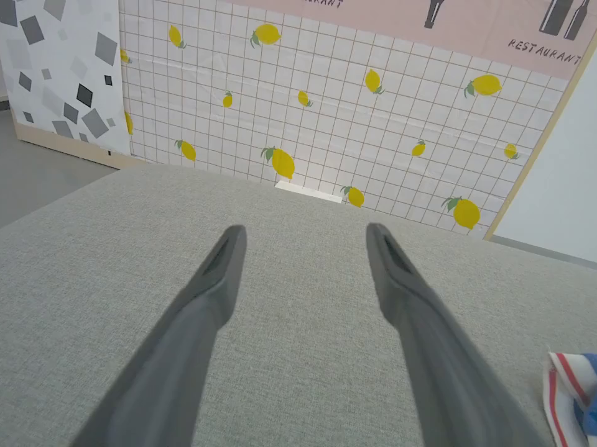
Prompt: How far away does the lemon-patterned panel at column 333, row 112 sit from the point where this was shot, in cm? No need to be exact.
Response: 88

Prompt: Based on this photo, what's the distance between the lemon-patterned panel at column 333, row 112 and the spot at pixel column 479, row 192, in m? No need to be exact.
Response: 0.49

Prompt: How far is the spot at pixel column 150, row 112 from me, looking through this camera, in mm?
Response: 1011

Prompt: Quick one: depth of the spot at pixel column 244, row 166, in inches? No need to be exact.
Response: 41

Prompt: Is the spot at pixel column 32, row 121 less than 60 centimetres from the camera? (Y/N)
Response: N

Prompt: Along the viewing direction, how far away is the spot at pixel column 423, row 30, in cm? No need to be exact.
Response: 73

